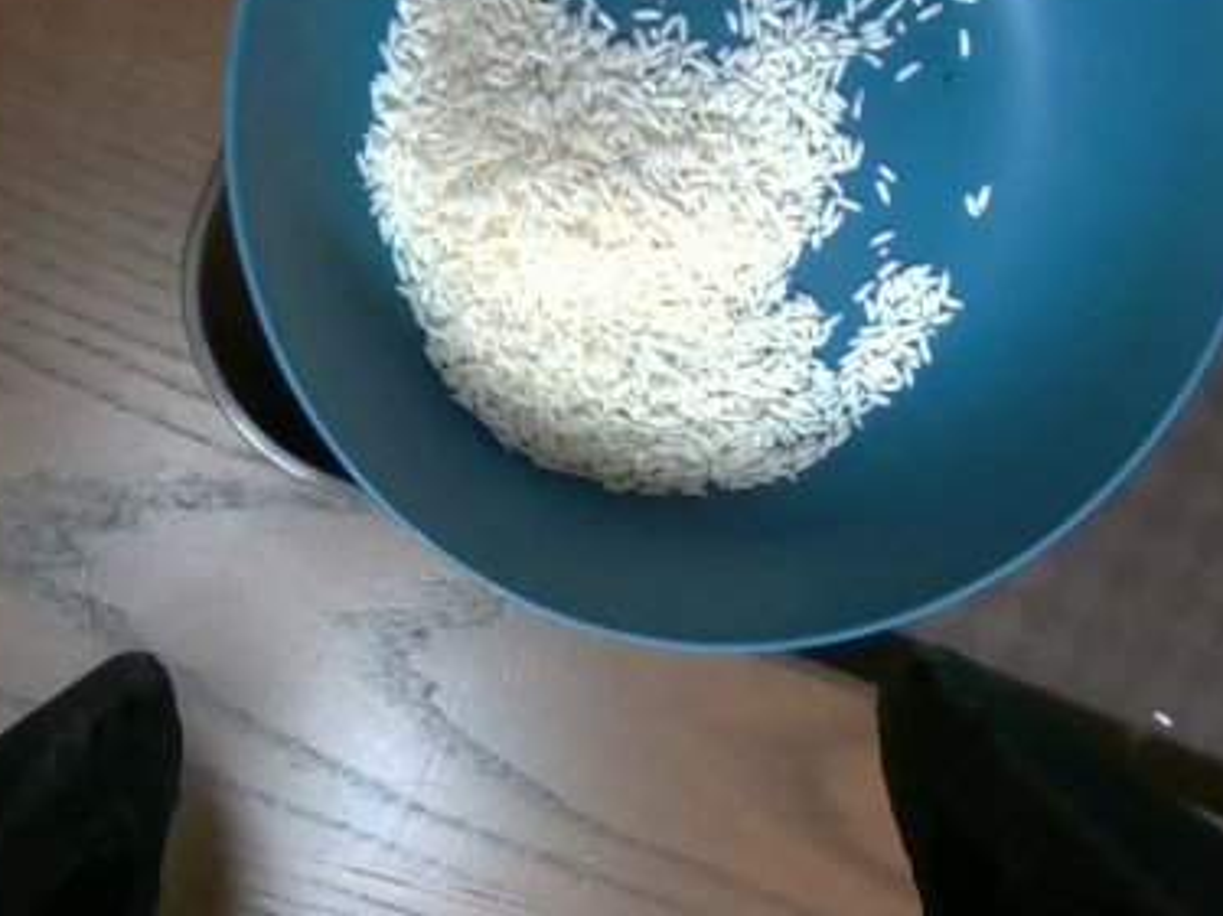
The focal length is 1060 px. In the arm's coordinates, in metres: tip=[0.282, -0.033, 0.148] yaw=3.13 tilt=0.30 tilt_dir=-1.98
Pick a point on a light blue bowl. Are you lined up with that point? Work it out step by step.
Light blue bowl: pixel (1107, 112)
Going straight down, the gripper lands at: (453, 367)
Gap right in the image ≈ 0.141 m
Gap up in the image ≈ 0.057 m
Image right, in the arm's axes = (cos(yaw), sin(yaw)) = (cos(3.13), sin(3.13)) = (-1.000, 0.012)
Image up, in the arm's axes = (-sin(yaw), cos(yaw)) = (-0.012, -1.000)
Move = gap right * image right + gap up * image up = 0.141 * (-1.000, 0.012) + 0.057 * (-0.012, -1.000) = (-0.142, -0.055) m
Goal = tip + move = (0.282, -0.033) + (-0.142, -0.055) = (0.140, -0.088) m
Distance to move = sqrt((-0.142)^2 + (-0.055)^2) = 0.152 m
Lined up (within 0.02 m)? 0.152 >= 0.02, so no
